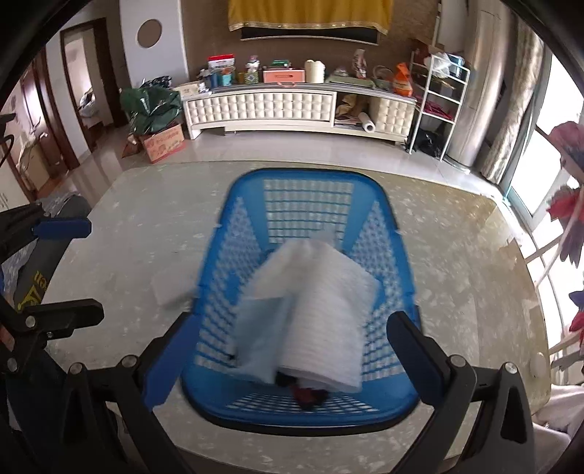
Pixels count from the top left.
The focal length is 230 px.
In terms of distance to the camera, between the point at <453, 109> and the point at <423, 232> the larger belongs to the point at <453, 109>.
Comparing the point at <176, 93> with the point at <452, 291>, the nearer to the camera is the point at <452, 291>.
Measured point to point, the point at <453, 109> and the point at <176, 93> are 195 cm apart.
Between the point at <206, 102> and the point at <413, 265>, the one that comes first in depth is the point at <413, 265>.
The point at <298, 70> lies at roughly 107 cm from the camera.
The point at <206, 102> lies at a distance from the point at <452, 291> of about 174 cm.
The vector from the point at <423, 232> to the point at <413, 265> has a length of 9 cm.
